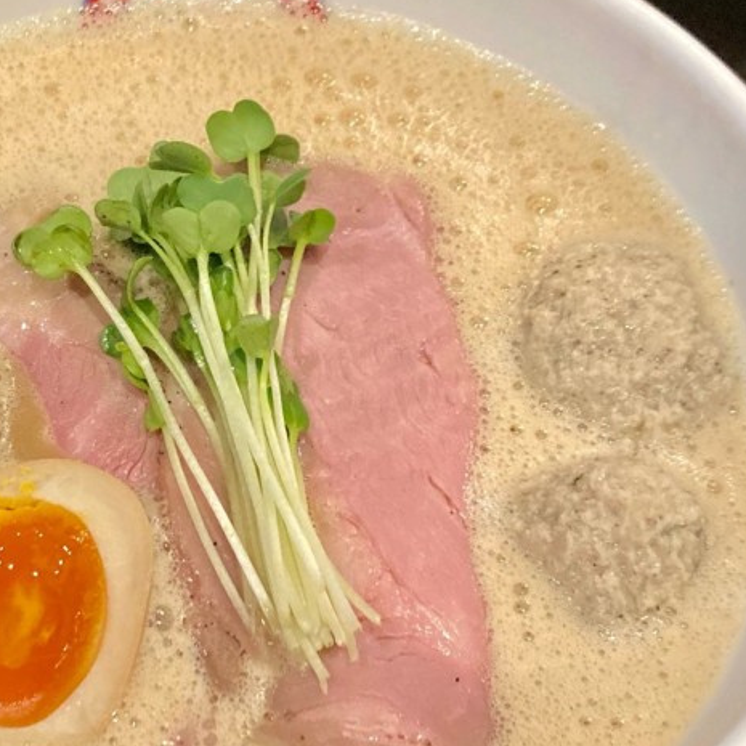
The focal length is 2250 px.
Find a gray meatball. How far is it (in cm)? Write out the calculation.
Location: (621, 339)
Edges: (535, 283), (719, 403)
Size in the image = √((719 − 535)² + (403 − 283)²) = 220 px
Physical size ≈ 3.6 cm
Depth = focal length × physical size ÷ size in the image = 2250 × 3.6 ÷ 220 = 36.8 cm
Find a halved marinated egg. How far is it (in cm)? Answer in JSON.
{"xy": [13, 605], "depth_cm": 34.1}
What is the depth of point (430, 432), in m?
0.371
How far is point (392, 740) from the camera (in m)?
0.339
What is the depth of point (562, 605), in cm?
35.5
